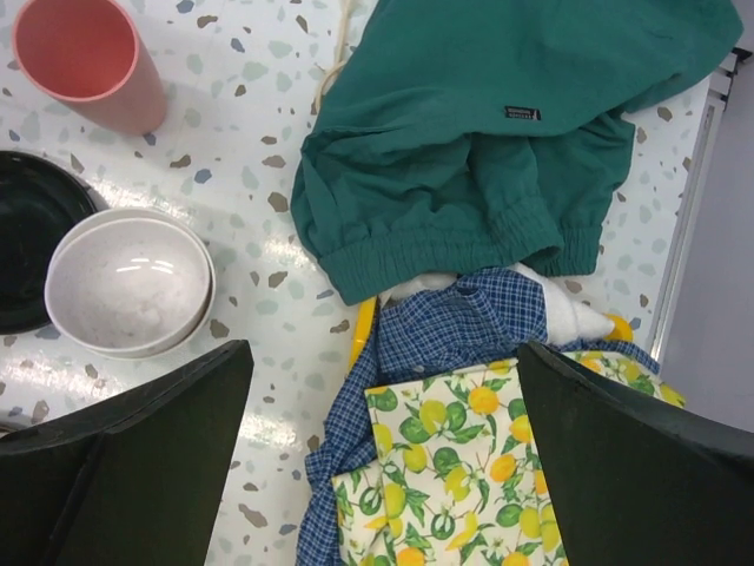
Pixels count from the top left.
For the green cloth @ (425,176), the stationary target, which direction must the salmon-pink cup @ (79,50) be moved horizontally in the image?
right
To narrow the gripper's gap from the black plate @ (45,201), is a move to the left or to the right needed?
left
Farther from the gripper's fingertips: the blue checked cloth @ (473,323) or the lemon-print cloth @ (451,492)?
the lemon-print cloth
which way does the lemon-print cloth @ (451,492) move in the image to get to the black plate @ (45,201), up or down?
up
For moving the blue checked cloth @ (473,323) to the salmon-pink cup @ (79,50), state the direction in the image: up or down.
up
